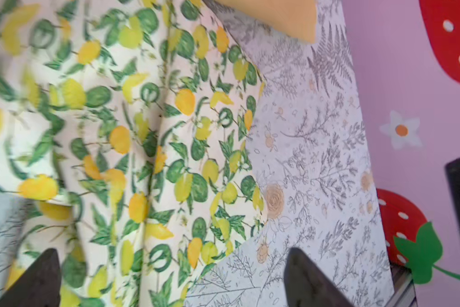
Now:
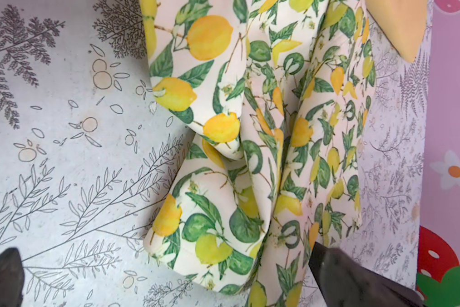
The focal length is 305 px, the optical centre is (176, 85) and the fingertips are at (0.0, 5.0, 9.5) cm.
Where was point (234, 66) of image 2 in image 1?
[21, 137]
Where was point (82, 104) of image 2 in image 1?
out of view
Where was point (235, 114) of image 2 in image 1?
[45, 174]
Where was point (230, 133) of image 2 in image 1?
[48, 191]
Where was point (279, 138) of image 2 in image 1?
[118, 175]
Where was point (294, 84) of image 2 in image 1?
[159, 110]
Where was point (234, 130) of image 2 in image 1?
[52, 187]
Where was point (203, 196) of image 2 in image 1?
[41, 252]
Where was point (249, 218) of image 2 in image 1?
[80, 264]
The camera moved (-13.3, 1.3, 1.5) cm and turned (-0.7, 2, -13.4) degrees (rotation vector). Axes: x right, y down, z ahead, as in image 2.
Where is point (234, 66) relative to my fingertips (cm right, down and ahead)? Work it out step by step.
Match in image 1: (21, 137)
Lens distortion: small
Corrected for the turn = (21, 137) rotated by (0.7, -2, 13.4) degrees = (0, 95)
Parallax in x = 0 − 234 = -234 px
Pixels from centre = 0 − 176 = -176 px
Depth = (focal length × move right − pixels from centre × move ahead) / parallax = (305 × (-13.3) − (-176) × 1.5) / (-234) = (-4056.5 − (-264)) / (-234) = -3792.5 / (-234) = 16.2 cm
Right of the camera = (x − centre x) × depth / focal length = (234 − 176) × 16.2 / 305 = 3.1 cm
Down from the camera = (y − centre y) × depth / focal length = (66 − 85) × 16.2 / 305 = -1.0 cm
From the fingertips = (right, down, depth) − fingertips = (3.1, -1.0, 16.2) − (0.0, 5.0, 9.5) = (3.1, -6.0, 6.7) cm
Is that point where the fingertips would close? no
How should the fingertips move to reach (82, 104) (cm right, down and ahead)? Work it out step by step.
Match in image 1: out of view, so can't triangulate
Depth by eye ≈ 16.3 cm
Right of the camera = (x − centre x) × depth / focal length = (82 − 176) × 16.3 / 305 = -5.0 cm
Down from the camera = (y − centre y) × depth / focal length = (104 − 85) × 16.3 / 305 = 1.0 cm
From the fingertips = (right, down, depth) − fingertips = (-5.0, 1.0, 16.3) − (0.0, 5.0, 9.5) = (-5.0, -4.0, 6.8) cm
Is that point where the fingertips would close? no
